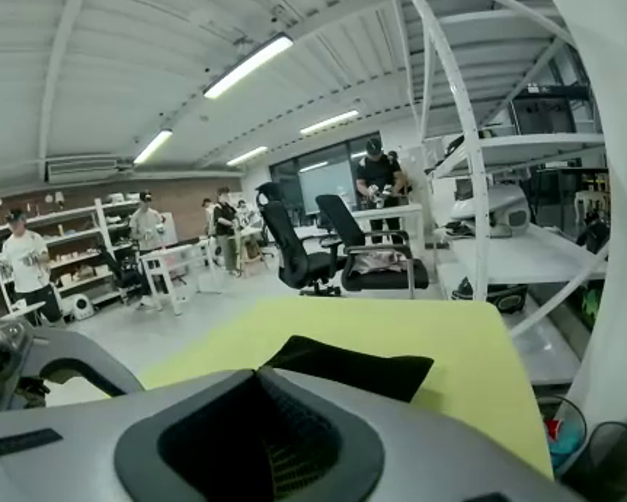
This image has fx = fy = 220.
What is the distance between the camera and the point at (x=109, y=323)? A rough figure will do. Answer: Approx. 7 ft
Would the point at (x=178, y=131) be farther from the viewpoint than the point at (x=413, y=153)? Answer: No
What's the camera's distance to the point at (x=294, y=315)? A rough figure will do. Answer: Approx. 2 ft
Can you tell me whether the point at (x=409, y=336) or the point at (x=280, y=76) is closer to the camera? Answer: The point at (x=409, y=336)
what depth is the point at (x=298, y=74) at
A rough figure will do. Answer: Approx. 9 ft
